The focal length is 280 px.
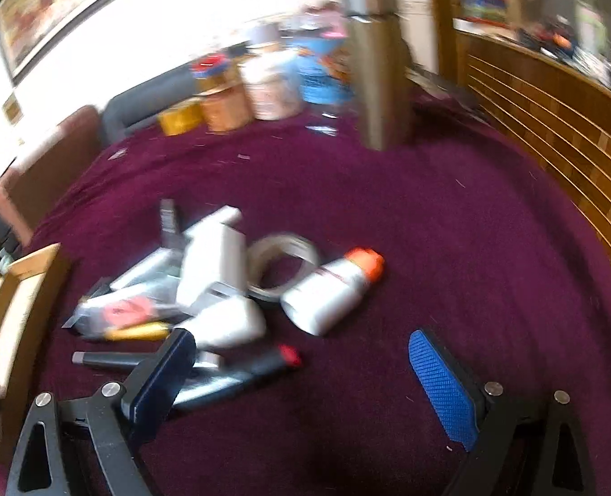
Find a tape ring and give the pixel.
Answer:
[283, 267]

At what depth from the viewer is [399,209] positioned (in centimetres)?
22.8

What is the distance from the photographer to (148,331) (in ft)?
0.587

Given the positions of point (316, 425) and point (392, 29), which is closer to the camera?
point (316, 425)

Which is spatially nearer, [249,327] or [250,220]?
[249,327]

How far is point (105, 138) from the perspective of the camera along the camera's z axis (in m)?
1.274

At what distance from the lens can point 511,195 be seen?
212mm

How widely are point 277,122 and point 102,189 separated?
35.0 cm

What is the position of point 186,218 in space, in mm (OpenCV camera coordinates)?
(-130, -32, 282)

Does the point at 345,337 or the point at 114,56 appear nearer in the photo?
the point at 345,337

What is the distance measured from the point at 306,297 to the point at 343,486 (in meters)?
0.110

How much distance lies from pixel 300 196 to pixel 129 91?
166.6 cm

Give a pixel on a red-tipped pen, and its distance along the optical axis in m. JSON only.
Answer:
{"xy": [243, 373], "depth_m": 0.146}

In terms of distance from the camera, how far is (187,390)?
0.146 metres

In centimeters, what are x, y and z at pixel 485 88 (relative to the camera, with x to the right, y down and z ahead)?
(74.2, -65.8, 82.3)

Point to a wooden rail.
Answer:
[558, 136]

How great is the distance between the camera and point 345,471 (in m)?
0.107

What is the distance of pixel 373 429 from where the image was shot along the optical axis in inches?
4.78

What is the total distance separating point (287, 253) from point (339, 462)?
0.153m

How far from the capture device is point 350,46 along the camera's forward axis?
22.7 centimetres

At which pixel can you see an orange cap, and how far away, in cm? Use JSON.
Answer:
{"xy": [366, 263], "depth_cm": 17.5}
